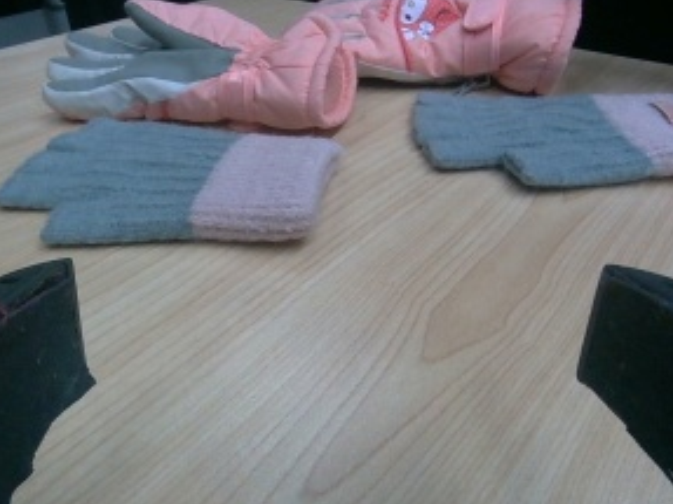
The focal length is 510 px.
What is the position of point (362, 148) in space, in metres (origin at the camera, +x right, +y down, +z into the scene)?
(0.013, -0.057, 0.288)

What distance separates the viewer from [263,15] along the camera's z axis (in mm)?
528

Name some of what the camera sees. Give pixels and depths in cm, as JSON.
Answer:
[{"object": "grey glove", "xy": [170, 184], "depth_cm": 22.9}]

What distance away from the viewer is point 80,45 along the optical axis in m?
0.34

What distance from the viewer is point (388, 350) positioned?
0.17 meters

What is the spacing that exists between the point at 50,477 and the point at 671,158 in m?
0.29

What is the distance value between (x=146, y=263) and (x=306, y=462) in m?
0.11

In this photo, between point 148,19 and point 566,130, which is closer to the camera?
point 566,130

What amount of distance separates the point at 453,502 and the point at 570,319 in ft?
0.28

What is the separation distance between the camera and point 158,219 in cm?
20.8

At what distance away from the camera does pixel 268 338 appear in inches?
6.74

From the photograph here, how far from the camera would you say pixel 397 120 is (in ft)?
1.04

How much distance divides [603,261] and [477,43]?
0.18 meters

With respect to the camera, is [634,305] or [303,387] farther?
[303,387]

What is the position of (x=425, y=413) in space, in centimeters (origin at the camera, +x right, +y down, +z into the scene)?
(2.6, 4.7, 15.1)

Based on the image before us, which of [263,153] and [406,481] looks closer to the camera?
[406,481]

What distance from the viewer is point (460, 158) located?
0.27 metres

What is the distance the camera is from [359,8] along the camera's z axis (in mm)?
367
